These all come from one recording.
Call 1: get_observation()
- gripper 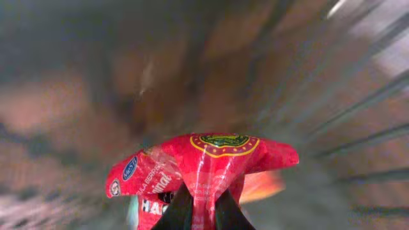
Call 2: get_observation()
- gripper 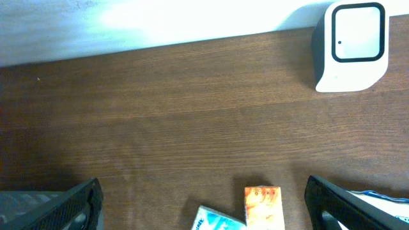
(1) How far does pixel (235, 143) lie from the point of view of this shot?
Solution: 362 mm from the camera.
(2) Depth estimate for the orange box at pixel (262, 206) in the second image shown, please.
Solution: Around 302 mm.
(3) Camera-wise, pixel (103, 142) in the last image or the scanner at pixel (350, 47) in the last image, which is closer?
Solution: It's the scanner at pixel (350, 47) in the last image.
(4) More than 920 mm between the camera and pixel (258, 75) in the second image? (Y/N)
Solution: N
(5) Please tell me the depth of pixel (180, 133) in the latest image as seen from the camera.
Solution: About 378 mm from the camera.
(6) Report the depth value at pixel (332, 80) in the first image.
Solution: Maybe 351 mm.
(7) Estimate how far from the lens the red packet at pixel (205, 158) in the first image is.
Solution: Maybe 85 mm.
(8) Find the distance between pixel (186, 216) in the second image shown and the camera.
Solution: About 338 mm from the camera.
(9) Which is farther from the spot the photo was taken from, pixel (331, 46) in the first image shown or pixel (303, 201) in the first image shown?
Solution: Pixel (331, 46) in the first image shown, I'd say.
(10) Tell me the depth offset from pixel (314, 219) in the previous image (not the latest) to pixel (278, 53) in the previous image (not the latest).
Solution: 94 mm more distance.
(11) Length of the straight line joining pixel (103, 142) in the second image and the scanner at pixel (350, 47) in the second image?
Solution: Approximately 447 mm.
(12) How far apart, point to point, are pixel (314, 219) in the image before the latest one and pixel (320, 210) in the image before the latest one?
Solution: Estimated: 16 mm.
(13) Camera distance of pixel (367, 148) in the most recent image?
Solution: The camera is 336 mm from pixel (367, 148) in the most recent image.
